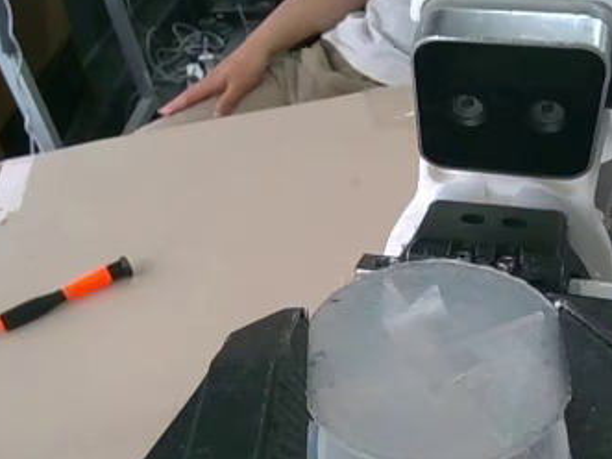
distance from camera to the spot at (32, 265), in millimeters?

517 millimeters

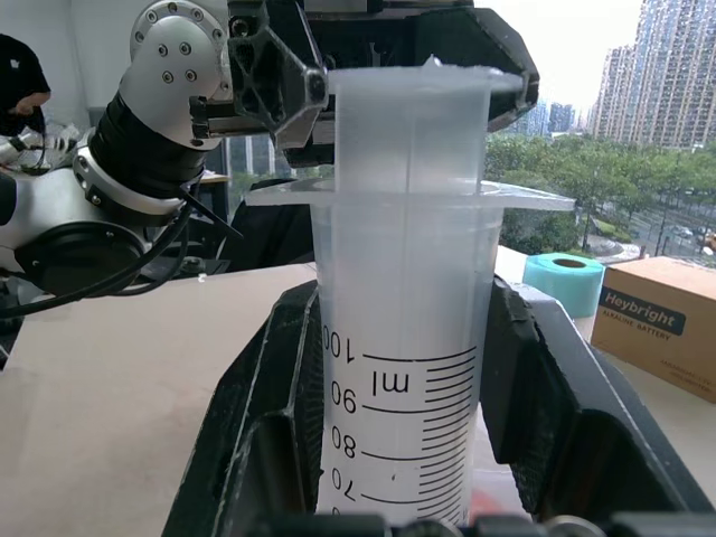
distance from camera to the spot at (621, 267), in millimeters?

438 millimeters

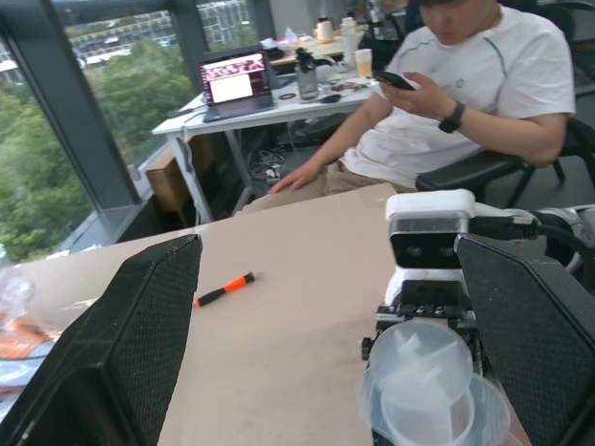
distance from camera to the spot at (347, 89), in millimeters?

1366 millimeters

